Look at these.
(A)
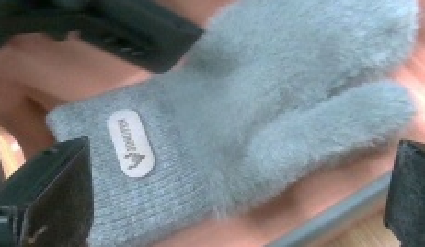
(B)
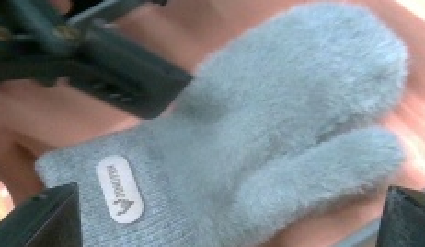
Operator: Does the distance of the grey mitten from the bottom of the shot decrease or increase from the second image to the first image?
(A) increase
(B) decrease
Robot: A
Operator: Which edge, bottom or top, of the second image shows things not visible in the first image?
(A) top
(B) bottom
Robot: A
